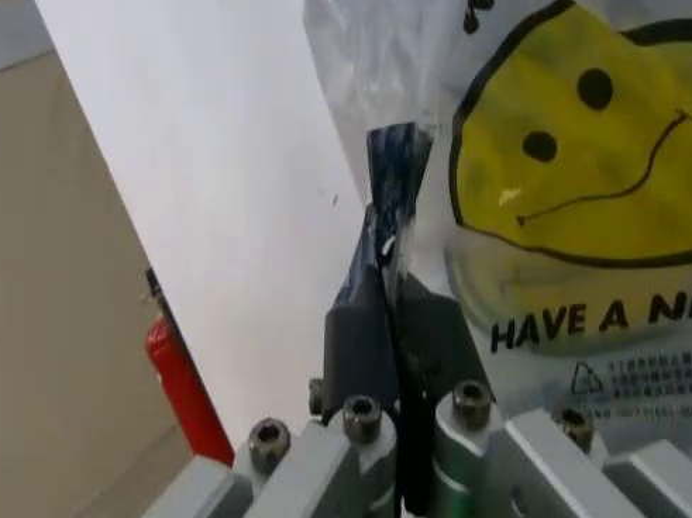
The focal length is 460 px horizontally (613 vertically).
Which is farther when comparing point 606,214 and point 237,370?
point 237,370

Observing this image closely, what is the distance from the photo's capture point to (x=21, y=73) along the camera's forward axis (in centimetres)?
182.8

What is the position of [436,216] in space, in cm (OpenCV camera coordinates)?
(5.7, -2.0, 29.1)

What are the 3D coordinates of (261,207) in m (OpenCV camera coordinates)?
(-0.101, -0.046, 0.544)

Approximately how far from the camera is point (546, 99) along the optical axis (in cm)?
24.3

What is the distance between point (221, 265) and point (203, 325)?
0.158 metres

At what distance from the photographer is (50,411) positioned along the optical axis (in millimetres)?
1840

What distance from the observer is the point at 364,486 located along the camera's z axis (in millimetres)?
83

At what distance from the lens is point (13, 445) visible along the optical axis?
69.26 inches

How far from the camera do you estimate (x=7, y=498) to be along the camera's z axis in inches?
68.55

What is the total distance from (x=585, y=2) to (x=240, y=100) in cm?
36.4

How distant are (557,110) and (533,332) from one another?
0.100 metres

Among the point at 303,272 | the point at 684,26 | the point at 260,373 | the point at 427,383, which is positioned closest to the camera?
the point at 427,383

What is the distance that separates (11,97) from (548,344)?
2.178 m

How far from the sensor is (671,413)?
25.3 cm

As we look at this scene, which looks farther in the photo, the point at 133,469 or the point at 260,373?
the point at 133,469

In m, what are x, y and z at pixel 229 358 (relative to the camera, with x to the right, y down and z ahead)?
(-0.195, 0.124, 0.752)

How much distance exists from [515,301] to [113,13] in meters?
0.618

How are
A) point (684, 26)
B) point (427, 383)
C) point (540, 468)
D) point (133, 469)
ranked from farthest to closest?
point (133, 469) → point (684, 26) → point (427, 383) → point (540, 468)

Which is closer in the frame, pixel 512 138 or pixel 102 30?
pixel 512 138

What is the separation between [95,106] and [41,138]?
1.371 m

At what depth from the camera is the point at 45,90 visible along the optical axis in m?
1.879

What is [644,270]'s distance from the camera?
24.1cm
